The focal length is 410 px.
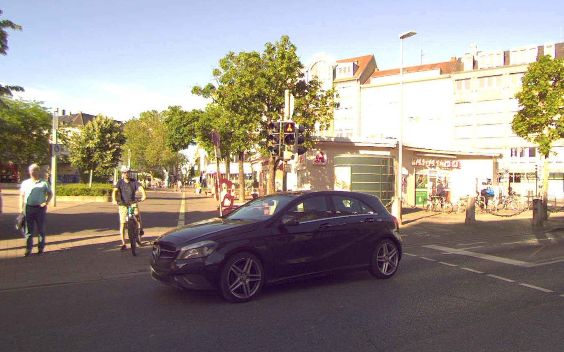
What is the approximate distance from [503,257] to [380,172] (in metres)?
9.63

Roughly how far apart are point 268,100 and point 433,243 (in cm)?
953

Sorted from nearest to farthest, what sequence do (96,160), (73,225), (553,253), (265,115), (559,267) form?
(559,267) < (553,253) < (73,225) < (265,115) < (96,160)

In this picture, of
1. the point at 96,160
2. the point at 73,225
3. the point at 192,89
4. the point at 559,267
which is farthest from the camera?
the point at 96,160

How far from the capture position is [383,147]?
24845 millimetres

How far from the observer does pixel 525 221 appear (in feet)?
58.1

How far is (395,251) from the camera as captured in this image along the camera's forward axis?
22.8 ft

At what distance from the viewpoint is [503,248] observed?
410 inches

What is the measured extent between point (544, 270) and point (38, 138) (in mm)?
61107

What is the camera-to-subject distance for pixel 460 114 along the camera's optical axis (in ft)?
188

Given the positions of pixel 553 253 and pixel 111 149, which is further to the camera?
pixel 111 149

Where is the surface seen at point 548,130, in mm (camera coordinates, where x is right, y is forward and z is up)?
(11619, 18230, 1900)

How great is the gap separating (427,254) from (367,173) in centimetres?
895

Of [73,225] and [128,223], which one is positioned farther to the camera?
[73,225]

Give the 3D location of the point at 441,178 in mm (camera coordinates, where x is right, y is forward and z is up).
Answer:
(11472, 29732, -138)

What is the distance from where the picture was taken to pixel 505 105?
54818 millimetres

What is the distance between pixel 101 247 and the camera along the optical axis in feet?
30.9

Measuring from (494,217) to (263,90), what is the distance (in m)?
12.0

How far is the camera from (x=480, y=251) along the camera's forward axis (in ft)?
32.8

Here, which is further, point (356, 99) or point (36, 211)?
point (356, 99)

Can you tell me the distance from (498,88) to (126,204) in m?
57.6

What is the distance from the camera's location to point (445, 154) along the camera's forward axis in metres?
29.7

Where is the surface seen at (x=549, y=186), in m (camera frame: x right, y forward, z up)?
(33.41, 52.22, -1.30)
